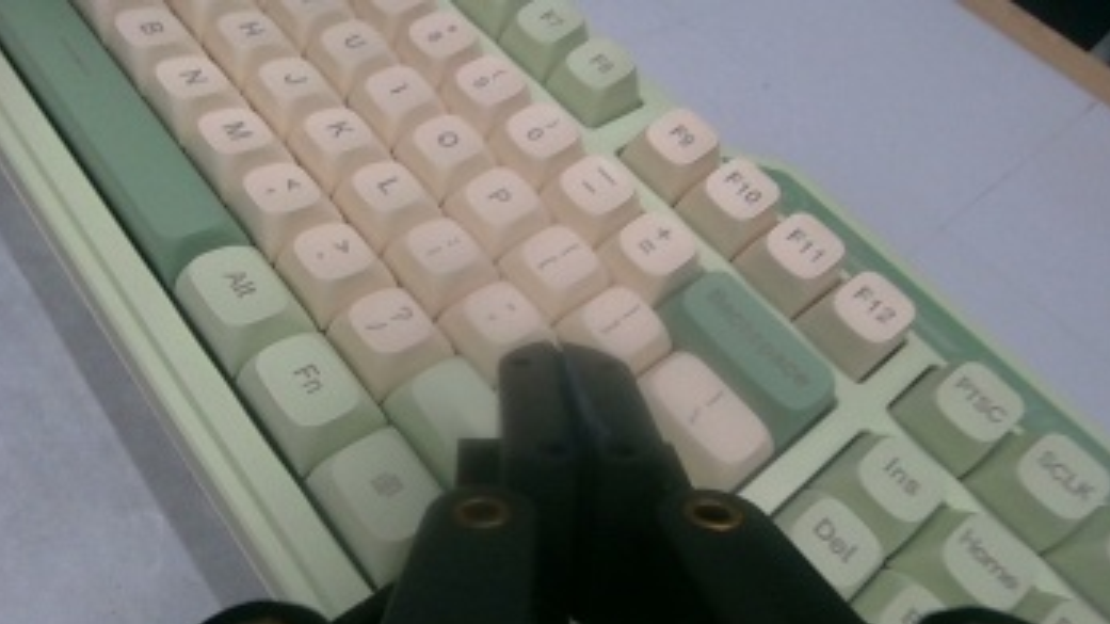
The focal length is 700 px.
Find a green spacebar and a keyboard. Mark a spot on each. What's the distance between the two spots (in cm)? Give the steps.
Green spacebar: at (174, 216), depth: about 13.2 cm
Keyboard: at (359, 190), depth: about 14.3 cm
Difference across the image: about 3.4 cm
Depth difference = 14.3 - 13.2 = 1.1 cm
Total distance = sqrt(difference across the image^2 + depth difference^2) = sqrt(3.4^2 + 1.1^2) = 3.6 cm
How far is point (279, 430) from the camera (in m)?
0.12
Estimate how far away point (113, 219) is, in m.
0.14
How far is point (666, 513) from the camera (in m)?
0.07
